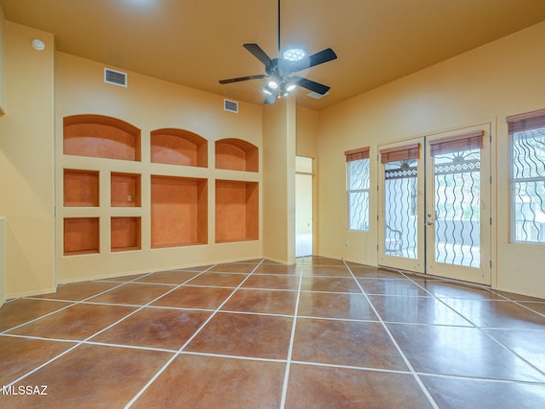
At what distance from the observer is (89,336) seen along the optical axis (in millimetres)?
2552

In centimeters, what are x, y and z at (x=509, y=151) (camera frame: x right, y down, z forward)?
(337, -75, 391)

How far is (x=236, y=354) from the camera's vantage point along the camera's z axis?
89.0 inches

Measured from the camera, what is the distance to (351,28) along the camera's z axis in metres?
3.79

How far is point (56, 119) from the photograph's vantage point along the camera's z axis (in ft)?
13.9

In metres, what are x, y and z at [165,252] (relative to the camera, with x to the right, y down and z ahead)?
(-2.06, 0.92, 5.22)

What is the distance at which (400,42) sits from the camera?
409 cm

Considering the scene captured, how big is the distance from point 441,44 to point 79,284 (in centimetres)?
665

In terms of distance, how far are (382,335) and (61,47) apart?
19.2 feet

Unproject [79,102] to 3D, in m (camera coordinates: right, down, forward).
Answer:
(-3.15, -1.65, 4.42)

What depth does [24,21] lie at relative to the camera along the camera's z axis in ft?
11.9

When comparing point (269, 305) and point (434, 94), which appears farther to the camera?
point (434, 94)

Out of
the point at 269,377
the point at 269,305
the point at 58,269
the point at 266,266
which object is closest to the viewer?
the point at 269,377

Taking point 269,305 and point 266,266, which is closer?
point 269,305

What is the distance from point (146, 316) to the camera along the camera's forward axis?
9.91ft

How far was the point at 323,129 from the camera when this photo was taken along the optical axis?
6741 millimetres

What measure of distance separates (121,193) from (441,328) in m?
5.51

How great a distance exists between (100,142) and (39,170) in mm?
1449

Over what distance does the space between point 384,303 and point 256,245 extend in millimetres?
3422

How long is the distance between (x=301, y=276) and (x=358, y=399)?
9.97 feet

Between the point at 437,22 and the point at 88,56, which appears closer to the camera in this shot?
the point at 437,22

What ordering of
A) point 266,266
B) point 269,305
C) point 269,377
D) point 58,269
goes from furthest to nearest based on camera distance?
point 266,266, point 58,269, point 269,305, point 269,377

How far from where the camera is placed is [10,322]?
287cm
